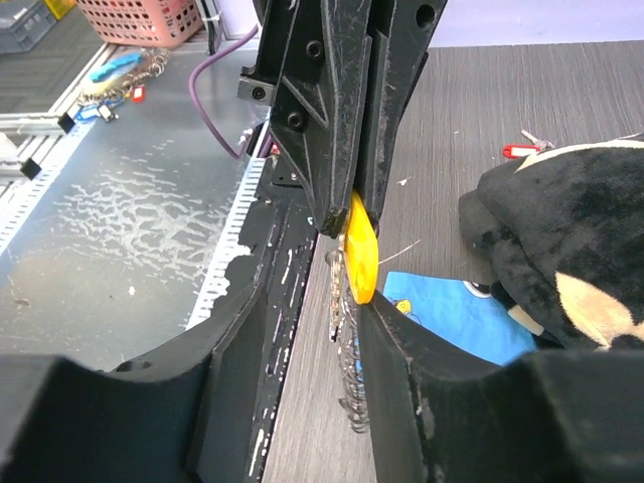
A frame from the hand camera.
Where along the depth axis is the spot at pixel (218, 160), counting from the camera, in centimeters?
61.4 cm
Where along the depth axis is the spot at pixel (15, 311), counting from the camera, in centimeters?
51.2 cm
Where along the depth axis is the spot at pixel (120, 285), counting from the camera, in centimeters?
51.1 cm
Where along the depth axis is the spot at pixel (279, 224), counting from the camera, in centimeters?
52.7 cm
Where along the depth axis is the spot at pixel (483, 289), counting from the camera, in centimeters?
43.3 cm
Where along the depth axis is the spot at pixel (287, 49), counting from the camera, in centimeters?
15.9 cm
